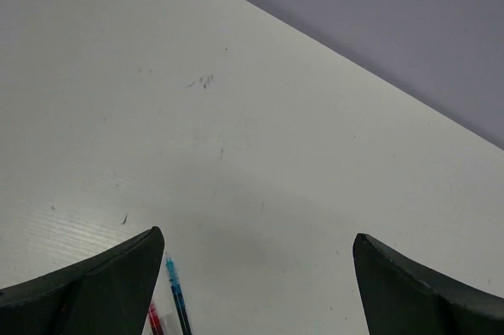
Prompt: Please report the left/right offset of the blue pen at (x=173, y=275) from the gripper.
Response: Left 10.4 cm

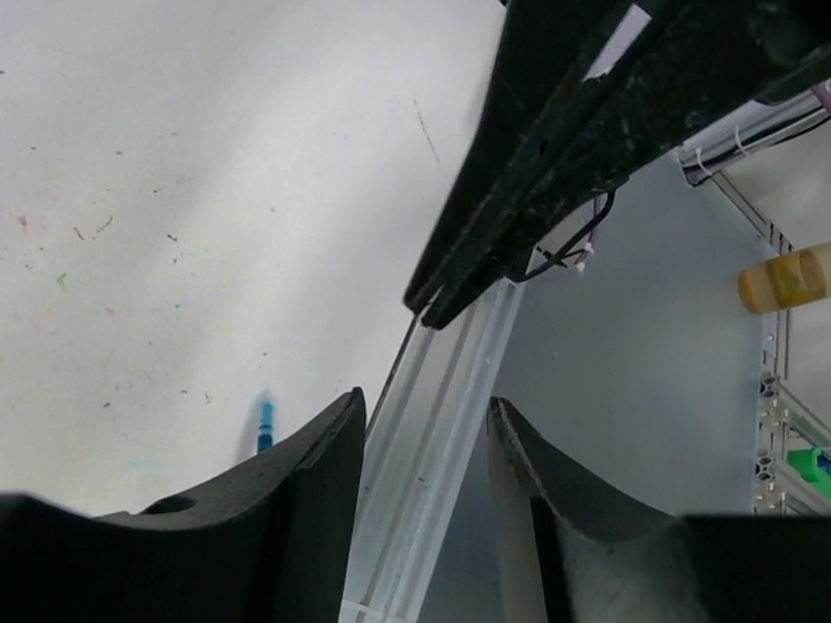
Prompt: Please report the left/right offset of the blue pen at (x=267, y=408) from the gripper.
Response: Left 11.9 cm

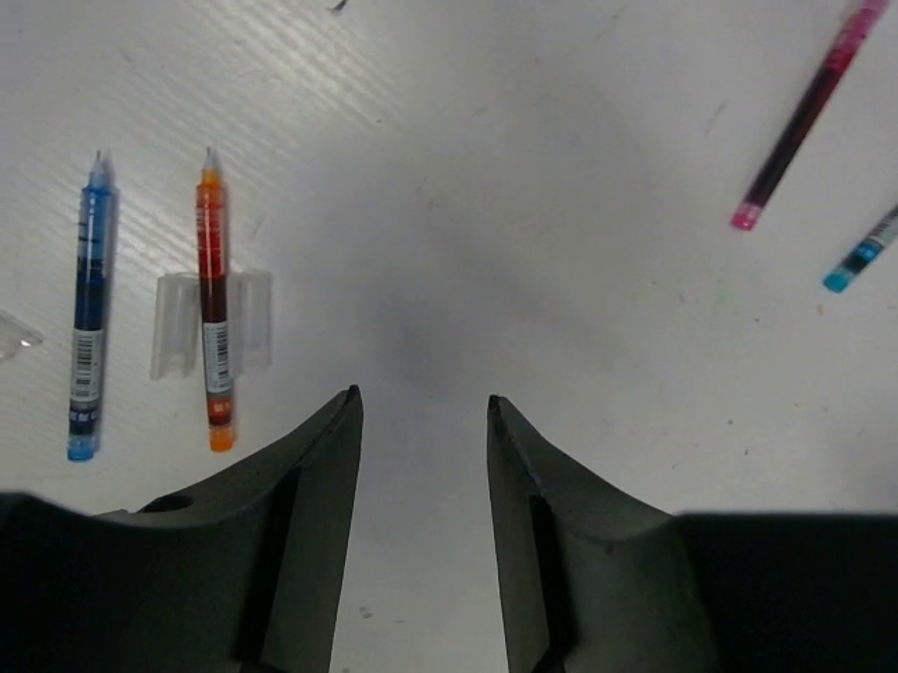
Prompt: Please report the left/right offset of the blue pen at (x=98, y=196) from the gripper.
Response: Left 12.1 cm

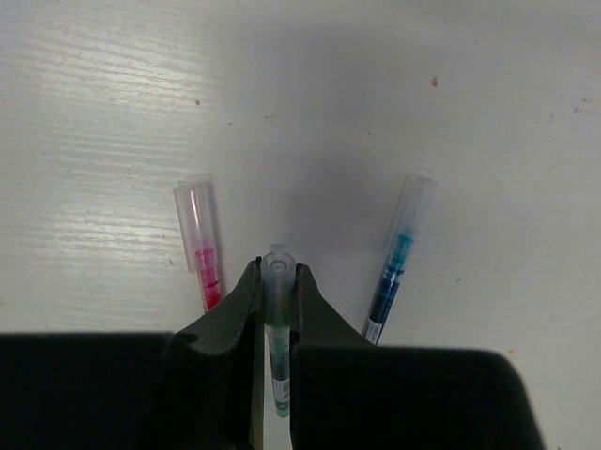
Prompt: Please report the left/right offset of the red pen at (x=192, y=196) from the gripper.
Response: Left 4.3 cm

